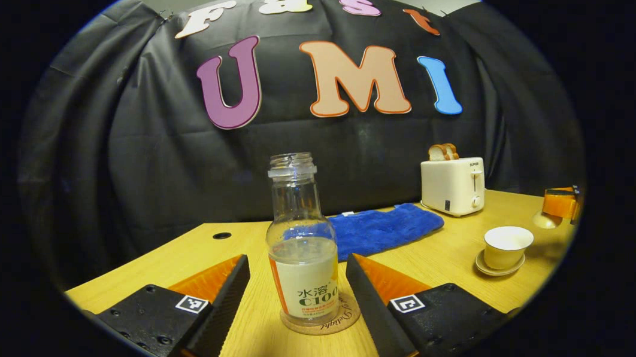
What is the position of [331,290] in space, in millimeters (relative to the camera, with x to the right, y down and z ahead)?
(14, 105, 133)

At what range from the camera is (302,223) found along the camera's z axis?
13.2 centimetres

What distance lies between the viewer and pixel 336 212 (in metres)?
0.564

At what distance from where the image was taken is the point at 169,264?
26.0 centimetres

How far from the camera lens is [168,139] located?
18.52 inches

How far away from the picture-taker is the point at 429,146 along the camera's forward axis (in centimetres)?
57.4

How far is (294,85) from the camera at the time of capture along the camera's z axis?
0.500 meters

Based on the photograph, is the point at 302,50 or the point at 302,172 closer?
the point at 302,172

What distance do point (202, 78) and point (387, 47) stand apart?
0.672 meters

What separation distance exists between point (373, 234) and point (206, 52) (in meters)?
0.808

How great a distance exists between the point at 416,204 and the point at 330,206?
29.5cm

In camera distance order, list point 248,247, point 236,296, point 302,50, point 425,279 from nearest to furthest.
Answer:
point 236,296 → point 425,279 → point 248,247 → point 302,50

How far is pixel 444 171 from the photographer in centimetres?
42.0

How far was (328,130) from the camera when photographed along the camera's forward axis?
0.529 meters

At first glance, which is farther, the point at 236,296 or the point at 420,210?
the point at 420,210

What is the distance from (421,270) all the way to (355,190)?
1.202 feet

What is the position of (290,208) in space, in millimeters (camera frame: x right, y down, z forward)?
(-20, 24, 135)

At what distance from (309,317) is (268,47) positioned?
733 mm

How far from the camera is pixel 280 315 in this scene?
16.1 cm

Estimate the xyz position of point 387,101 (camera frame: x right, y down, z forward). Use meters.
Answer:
(0.225, -0.274, 0.536)

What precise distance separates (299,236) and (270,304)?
0.496ft

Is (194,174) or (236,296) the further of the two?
(194,174)

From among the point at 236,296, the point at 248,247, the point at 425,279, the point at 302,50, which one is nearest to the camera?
the point at 236,296
